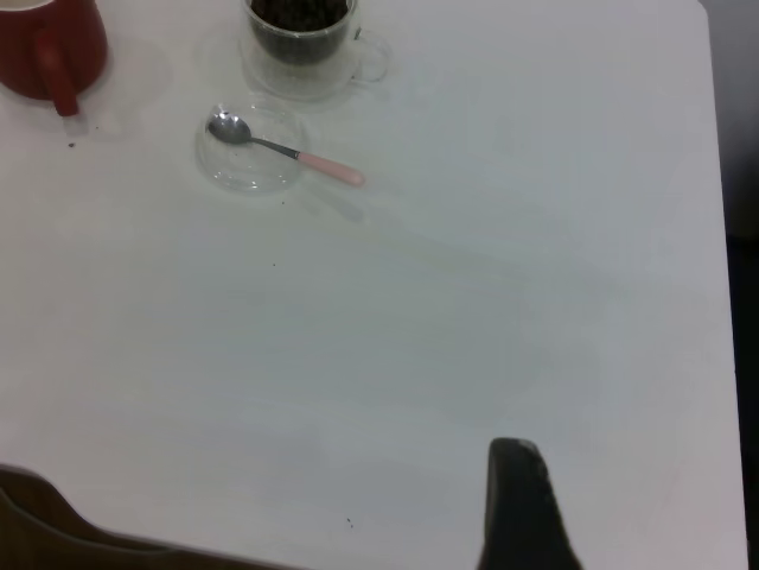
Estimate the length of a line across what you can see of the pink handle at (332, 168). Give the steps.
True span ≈ 5.6 cm
Opposite edges: (300, 154), (364, 182)
Span in pixels = √((364 − 300)² + (182 − 154)²) = 70 px
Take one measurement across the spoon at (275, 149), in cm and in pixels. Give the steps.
True span ≈ 12.7 cm
Opposite edges: (209, 119), (354, 186)
Span in pixels = √((354 − 209)² + (186 − 119)²) = 160 px
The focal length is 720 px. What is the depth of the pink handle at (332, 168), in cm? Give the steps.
Distance from the camera = focal length × true span / span in pixels = 720 × 5.6 / 70 = 57.6 cm
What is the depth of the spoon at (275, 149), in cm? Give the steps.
Distance from the camera = focal length × true span / span in pixels = 720 × 12.7 / 160 = 57.1 cm
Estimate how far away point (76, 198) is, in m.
0.533
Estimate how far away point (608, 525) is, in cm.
45.9
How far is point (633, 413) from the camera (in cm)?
49.6
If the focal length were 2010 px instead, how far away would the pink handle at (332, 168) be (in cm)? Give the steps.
Distance from the camera = focal length × true span / span in pixels = 2010 × 5.6 / 70 = 160.8 cm
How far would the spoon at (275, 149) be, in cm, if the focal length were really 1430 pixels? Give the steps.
Distance from the camera = focal length × true span / span in pixels = 1430 × 12.7 / 160 = 113.5 cm
